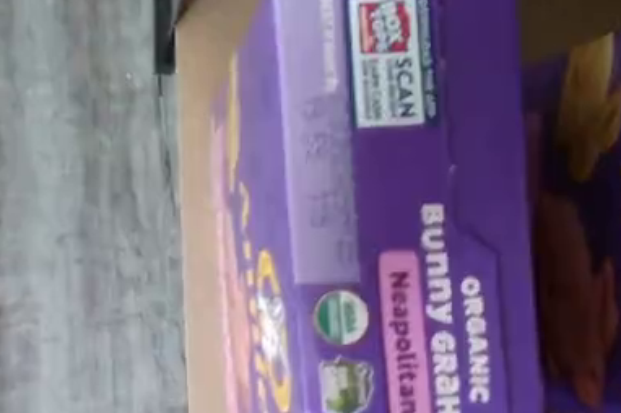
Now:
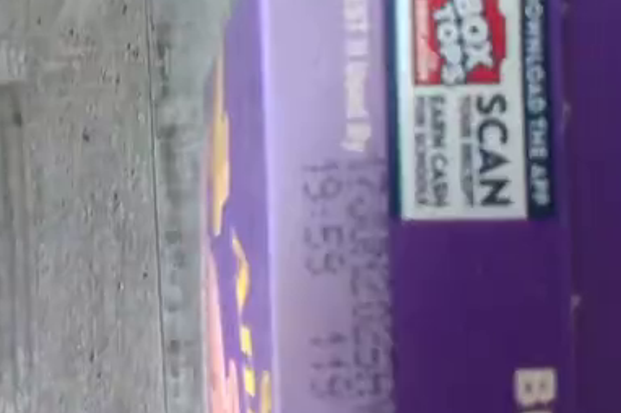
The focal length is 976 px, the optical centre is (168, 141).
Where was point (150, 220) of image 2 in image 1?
out of view
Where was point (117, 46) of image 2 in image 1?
out of view
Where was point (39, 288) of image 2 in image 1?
out of view
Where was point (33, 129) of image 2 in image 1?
out of view
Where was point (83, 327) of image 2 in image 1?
out of view
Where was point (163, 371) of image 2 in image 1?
out of view
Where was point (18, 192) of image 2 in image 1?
out of view
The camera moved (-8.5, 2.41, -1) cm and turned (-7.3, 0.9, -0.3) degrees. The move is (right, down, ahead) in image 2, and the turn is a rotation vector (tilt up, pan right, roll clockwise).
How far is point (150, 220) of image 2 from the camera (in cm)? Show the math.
In image 1: out of view, so can't triangulate
Depth by eye: about 45.3 cm
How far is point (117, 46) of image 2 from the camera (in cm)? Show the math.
In image 1: out of view, so can't triangulate
Depth by eye: about 45.1 cm
